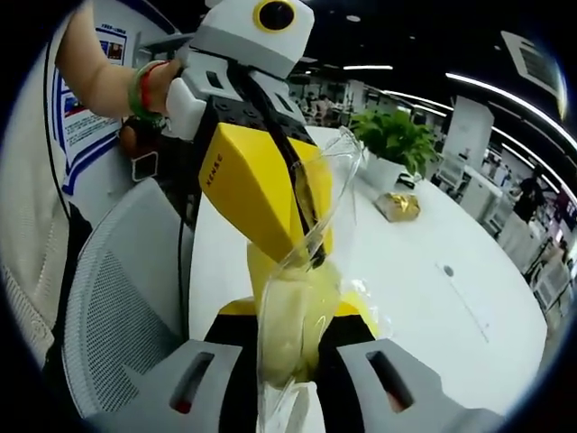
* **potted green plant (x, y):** (390, 137)
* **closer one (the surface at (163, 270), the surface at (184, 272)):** the surface at (163, 270)
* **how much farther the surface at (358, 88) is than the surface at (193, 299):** 417 cm
